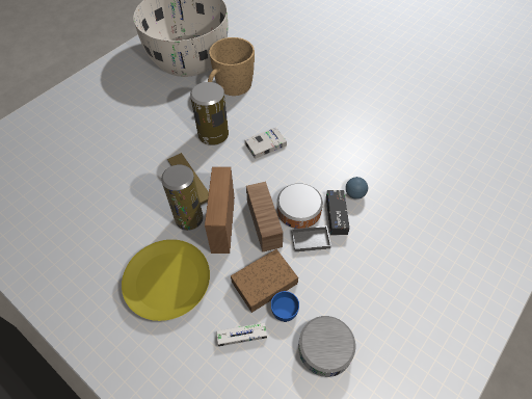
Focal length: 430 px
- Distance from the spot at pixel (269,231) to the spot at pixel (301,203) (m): 0.09 metres
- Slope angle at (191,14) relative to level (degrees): 77 degrees
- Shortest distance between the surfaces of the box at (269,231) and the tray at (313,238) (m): 0.02 metres
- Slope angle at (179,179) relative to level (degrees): 0 degrees
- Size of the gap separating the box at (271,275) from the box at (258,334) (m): 0.02 metres
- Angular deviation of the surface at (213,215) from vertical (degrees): 90 degrees
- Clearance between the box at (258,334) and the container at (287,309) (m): 0.02 metres
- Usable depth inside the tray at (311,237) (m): 0.01 metres
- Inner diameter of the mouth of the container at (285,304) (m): 0.04 metres
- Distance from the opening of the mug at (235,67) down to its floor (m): 0.09 metres
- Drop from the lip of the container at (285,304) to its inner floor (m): 0.02 metres
